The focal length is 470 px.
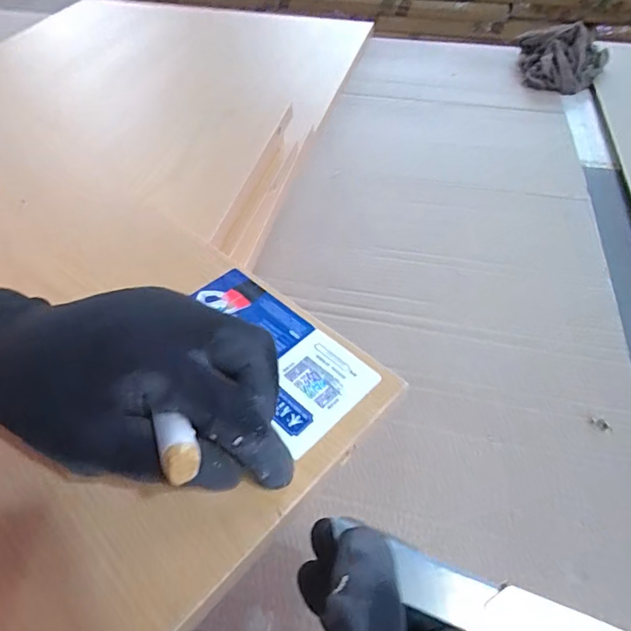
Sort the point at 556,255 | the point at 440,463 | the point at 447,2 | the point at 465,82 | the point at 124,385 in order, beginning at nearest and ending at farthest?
the point at 124,385
the point at 440,463
the point at 556,255
the point at 465,82
the point at 447,2

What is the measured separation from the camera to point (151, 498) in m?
0.199

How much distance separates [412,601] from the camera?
6.70 inches

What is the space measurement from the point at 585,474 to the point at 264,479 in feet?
0.796

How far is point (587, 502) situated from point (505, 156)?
0.427 metres

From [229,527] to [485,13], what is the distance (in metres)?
2.367

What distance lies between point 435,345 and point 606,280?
7.51 inches

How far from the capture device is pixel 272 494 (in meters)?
0.199

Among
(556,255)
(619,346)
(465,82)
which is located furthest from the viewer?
(465,82)

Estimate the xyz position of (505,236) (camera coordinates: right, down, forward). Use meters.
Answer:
(0.193, -0.080, 0.475)

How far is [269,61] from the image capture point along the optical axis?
874mm

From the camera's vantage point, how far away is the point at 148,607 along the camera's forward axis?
176mm

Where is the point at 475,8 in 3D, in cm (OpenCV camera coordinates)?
(67.2, -129.1, 196.2)

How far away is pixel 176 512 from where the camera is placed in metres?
0.196

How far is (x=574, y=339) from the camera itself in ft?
1.281

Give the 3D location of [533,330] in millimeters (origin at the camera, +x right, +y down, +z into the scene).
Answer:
(186, 13, 399)

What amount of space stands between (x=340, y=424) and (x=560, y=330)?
0.266 metres

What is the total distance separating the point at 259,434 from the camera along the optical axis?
0.605 feet

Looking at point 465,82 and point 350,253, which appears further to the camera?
point 465,82

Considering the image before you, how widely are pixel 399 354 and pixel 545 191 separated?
0.964 feet

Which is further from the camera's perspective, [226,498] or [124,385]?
[226,498]

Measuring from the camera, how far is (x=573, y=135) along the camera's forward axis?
0.621 meters
